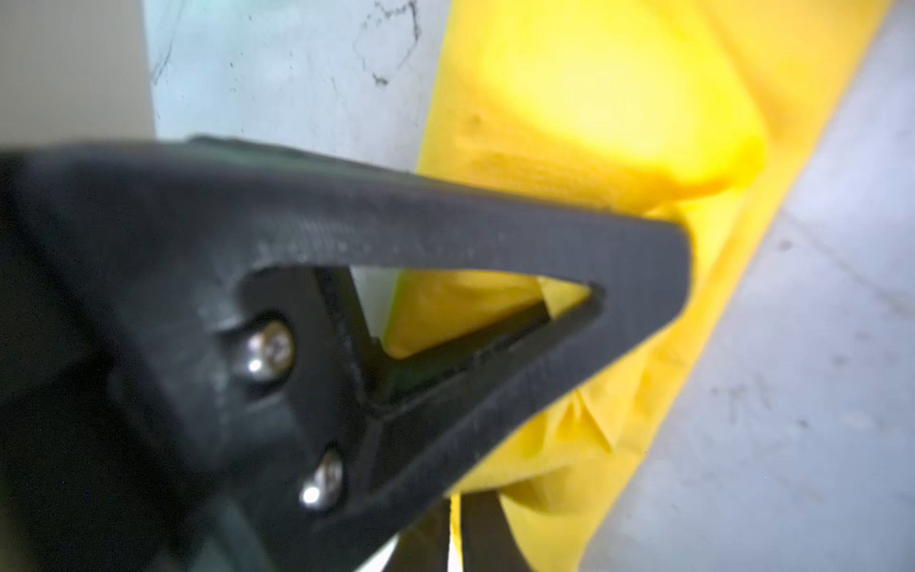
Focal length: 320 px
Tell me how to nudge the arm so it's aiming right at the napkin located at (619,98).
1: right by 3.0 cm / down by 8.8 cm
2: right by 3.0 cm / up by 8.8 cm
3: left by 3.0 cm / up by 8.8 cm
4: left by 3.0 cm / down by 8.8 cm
2
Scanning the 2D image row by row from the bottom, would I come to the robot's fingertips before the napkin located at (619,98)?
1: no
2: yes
2
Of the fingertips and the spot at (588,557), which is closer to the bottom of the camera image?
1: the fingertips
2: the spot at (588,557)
2
